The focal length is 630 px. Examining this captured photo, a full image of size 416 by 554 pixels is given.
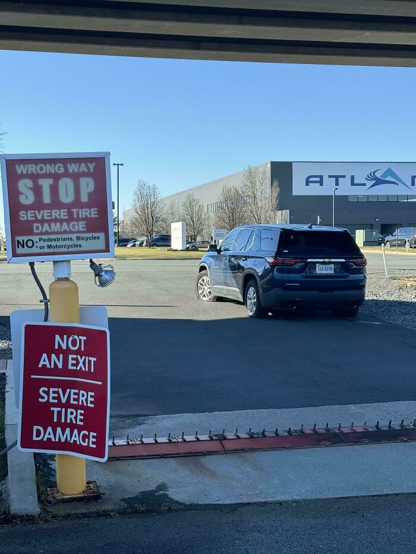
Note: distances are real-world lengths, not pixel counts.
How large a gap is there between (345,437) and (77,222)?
275 cm

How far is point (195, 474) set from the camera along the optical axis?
14.3ft

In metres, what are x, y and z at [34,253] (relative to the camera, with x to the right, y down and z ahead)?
(-1.05, -0.14, 3.78)

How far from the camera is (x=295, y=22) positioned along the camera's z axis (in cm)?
1162

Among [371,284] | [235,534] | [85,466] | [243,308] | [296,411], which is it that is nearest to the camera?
[235,534]

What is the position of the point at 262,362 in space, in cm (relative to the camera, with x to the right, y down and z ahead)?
(70, 108, 795)

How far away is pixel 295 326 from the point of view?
35.5 ft

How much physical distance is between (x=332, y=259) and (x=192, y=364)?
439 centimetres

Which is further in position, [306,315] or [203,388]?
[306,315]

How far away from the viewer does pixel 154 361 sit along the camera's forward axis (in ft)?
26.2

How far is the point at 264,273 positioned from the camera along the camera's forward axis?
36.6ft

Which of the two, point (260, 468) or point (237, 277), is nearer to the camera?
point (260, 468)

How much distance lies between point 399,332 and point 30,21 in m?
8.30

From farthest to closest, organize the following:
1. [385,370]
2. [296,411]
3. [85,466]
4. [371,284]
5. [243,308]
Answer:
[371,284] → [243,308] → [385,370] → [296,411] → [85,466]

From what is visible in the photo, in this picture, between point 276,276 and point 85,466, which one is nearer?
point 85,466

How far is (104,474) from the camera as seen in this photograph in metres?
4.34

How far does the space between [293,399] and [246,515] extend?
2.52 metres

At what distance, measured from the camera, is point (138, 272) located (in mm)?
24766

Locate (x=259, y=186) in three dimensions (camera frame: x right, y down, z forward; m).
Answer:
(5.75, -10.17, 70.25)

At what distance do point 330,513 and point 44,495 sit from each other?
1763 mm

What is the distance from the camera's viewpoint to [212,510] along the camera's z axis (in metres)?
3.84

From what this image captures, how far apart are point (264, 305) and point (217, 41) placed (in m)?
5.65

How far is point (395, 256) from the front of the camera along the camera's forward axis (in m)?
39.3
